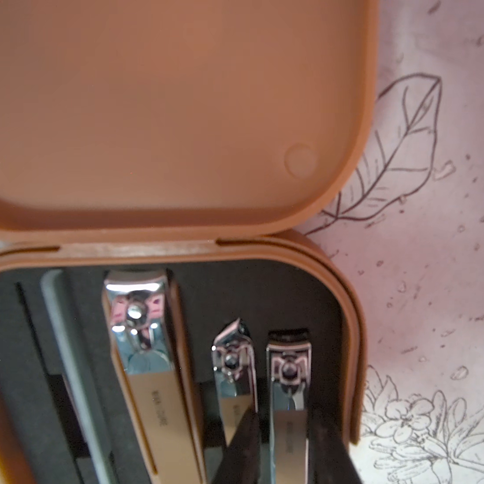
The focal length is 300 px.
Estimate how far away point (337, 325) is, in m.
0.085
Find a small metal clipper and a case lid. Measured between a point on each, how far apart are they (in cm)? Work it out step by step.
Small metal clipper: pixel (140, 296), depth ~ 7.5 cm
Case lid: pixel (73, 120), depth ~ 7.0 cm
Difference across the image ~ 4.1 cm
Depth difference = 7.5 - 7.0 = 0.5 cm
Total distance = sqrt(difference across the image**2 + depth difference**2) = sqrt(4.1**2 + 0.5**2) = 4.1 cm
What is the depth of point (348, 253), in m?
0.093
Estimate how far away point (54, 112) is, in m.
0.069
